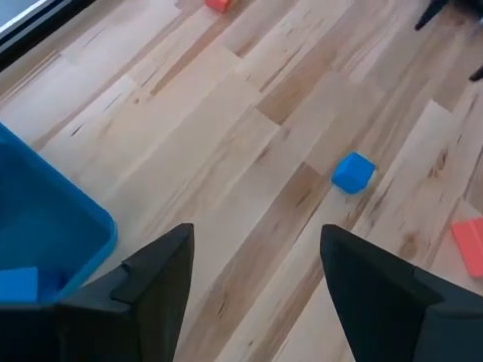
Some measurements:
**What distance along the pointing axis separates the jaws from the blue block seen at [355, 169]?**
Approx. 0.237 m.

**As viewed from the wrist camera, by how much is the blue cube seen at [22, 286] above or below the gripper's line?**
Down: 0.097 m.

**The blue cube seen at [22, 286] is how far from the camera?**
Approx. 0.239 m.

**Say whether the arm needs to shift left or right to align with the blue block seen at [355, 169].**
Right.

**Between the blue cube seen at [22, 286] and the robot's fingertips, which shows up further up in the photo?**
The robot's fingertips.

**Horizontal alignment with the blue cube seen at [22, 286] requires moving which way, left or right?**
Left.

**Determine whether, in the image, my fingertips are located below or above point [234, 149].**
Below.

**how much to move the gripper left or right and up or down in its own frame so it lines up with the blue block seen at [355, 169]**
Right: 0.120 m, down: 0.049 m.

